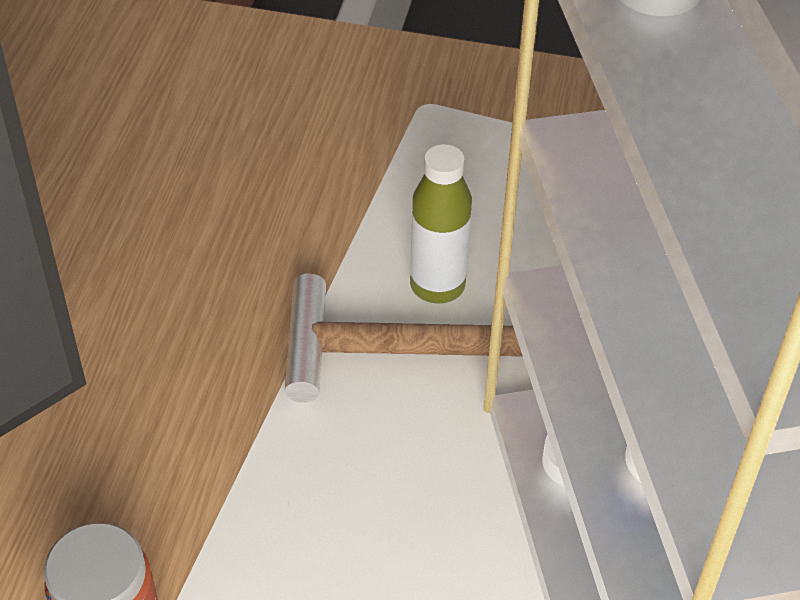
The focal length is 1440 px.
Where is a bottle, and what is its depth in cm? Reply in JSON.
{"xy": [440, 227], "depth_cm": 111.8}
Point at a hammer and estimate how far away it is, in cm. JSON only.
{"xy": [368, 338], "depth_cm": 113.4}
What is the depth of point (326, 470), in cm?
108.1
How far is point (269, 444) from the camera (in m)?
1.09
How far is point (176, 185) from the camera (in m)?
1.27
